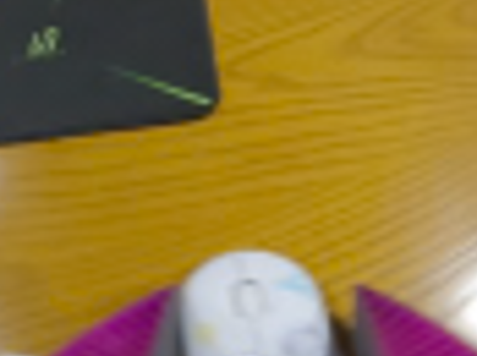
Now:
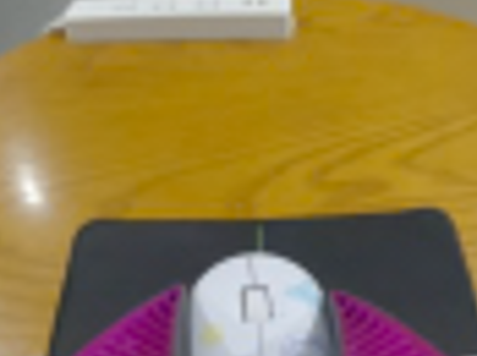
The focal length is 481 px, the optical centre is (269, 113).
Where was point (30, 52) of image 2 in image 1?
out of view
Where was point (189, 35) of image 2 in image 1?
out of view
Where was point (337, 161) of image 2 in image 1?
out of view
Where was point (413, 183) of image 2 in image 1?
out of view
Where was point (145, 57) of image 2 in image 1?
out of view
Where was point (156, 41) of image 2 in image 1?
out of view
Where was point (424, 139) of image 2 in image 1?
out of view
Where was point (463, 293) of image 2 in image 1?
out of view
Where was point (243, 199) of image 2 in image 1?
out of view
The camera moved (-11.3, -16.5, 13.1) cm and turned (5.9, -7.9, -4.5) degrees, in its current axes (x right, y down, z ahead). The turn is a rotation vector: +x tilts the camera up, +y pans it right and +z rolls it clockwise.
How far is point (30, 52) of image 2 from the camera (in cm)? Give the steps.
In image 1: out of view, so can't triangulate
Depth ≈ 47.3 cm
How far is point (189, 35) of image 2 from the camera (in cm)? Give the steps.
In image 1: out of view, so can't triangulate
Depth ≈ 47.3 cm
